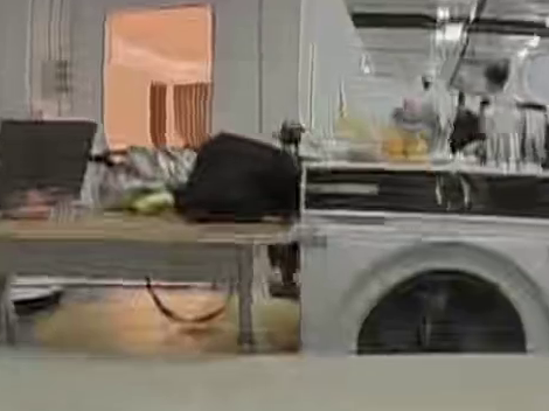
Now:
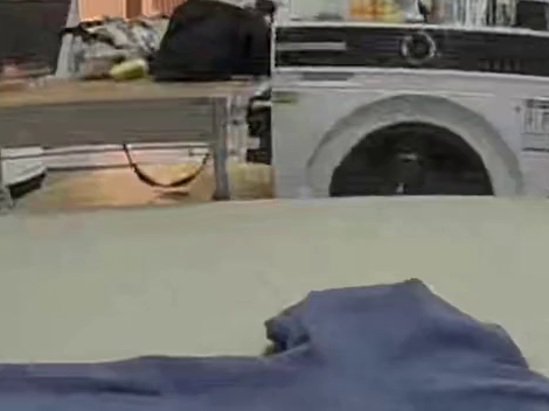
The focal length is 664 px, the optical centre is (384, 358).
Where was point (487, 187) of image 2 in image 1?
[521, 336]
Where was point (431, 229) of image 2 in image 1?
[474, 399]
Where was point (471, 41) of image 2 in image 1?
[505, 185]
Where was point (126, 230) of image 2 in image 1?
[152, 389]
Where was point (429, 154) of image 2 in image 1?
[457, 296]
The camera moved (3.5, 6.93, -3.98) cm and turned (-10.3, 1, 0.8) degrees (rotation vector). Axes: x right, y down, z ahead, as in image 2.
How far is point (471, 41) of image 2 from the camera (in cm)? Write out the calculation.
In image 1: (505, 185)
Lens distortion: too large to triangulate
Depth by eye ≈ 120.7 cm
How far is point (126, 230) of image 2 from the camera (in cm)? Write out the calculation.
In image 1: (152, 389)
Lens distortion: too large to triangulate
Depth by eye ≈ 82.4 cm
